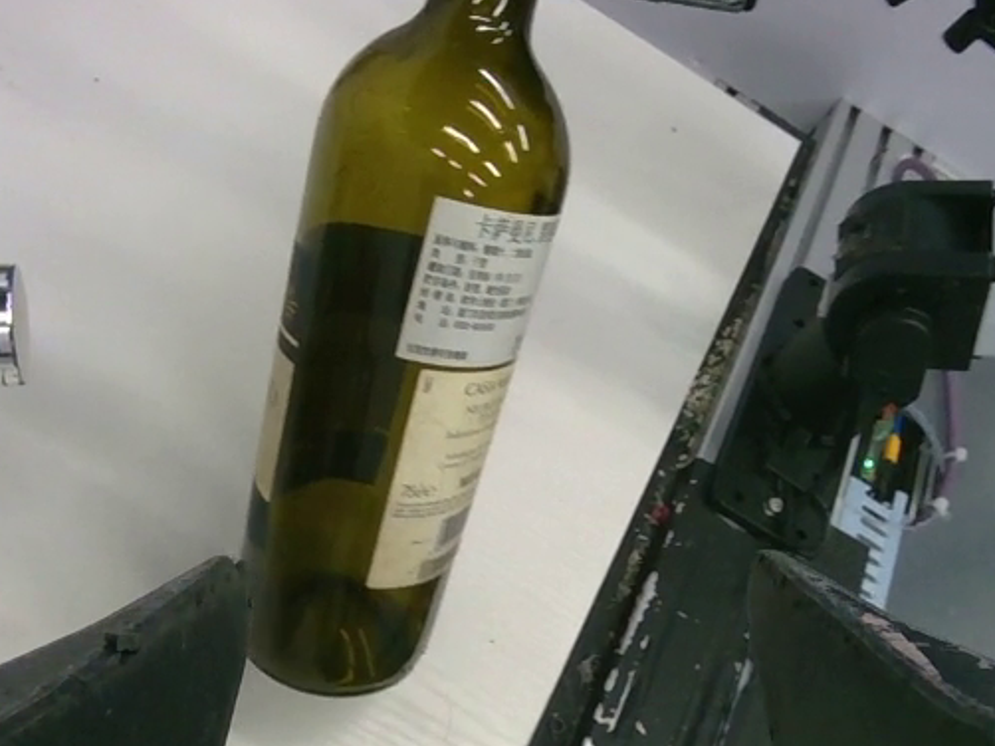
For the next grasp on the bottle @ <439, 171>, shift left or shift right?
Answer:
left
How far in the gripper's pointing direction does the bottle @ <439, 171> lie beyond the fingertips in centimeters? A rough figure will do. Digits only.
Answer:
12
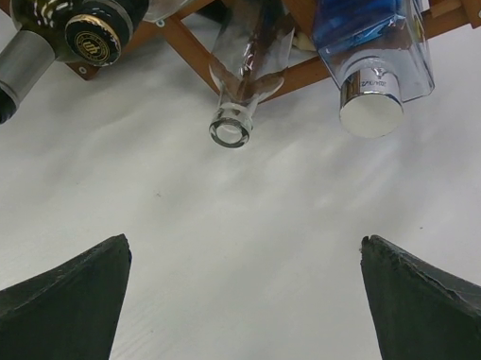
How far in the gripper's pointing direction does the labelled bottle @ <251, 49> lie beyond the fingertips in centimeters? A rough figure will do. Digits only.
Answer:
22
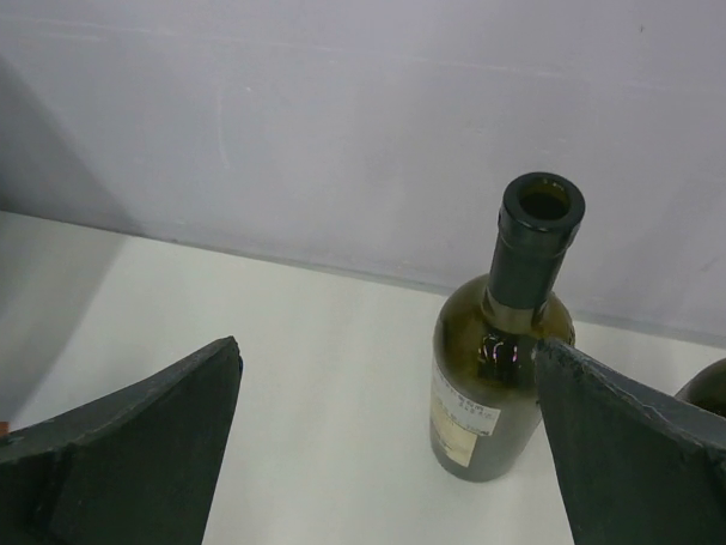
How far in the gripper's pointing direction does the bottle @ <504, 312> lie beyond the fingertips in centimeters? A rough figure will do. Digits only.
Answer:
6
